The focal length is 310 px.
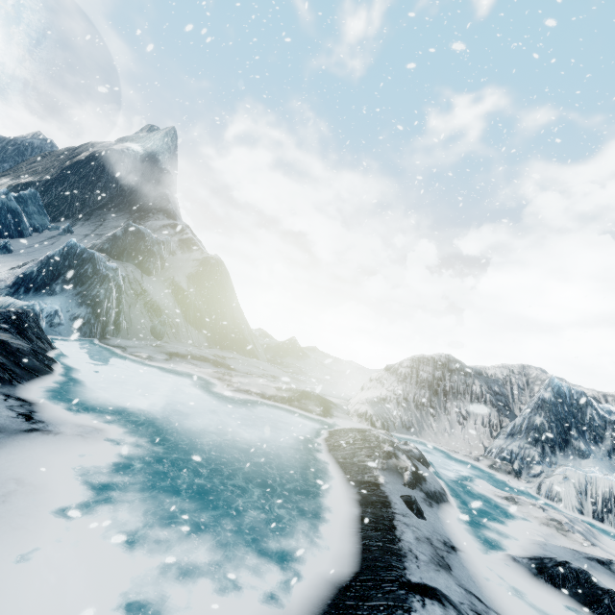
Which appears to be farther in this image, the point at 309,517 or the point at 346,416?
the point at 346,416

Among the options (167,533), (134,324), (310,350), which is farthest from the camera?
(310,350)

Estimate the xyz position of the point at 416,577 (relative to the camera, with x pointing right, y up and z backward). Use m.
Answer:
(1.62, -4.00, -4.57)

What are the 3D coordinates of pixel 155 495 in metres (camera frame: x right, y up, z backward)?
(-2.79, -3.45, -5.64)

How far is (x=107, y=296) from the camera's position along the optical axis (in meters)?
21.9

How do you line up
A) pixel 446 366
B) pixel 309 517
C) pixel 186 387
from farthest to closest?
pixel 446 366, pixel 186 387, pixel 309 517

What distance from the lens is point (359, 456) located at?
30.6 feet

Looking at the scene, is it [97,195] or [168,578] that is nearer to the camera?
[168,578]

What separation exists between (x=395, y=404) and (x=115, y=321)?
66.1ft

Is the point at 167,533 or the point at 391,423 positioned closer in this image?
the point at 167,533

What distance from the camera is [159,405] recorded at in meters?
11.0

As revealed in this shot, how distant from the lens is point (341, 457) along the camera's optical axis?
940cm

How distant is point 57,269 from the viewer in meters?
20.9

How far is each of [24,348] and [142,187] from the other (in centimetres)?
4215

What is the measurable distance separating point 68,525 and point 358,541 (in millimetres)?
4533

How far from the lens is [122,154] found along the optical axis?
1799 inches

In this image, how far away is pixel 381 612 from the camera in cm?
368

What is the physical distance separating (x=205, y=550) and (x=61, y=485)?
2578mm

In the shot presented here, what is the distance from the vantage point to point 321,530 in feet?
18.9

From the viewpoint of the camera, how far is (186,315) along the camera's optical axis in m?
29.7

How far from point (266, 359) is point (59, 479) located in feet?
112

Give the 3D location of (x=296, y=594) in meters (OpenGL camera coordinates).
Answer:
(-0.15, -3.84, -4.12)

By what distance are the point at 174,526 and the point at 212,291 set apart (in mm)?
30585
